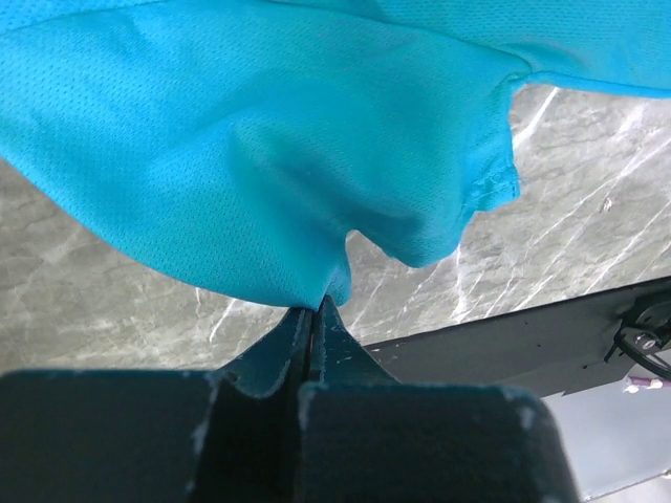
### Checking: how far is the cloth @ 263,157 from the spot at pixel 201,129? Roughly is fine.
2 cm

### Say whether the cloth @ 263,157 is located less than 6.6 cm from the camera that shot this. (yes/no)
no

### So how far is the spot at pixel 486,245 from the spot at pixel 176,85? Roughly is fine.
16 cm

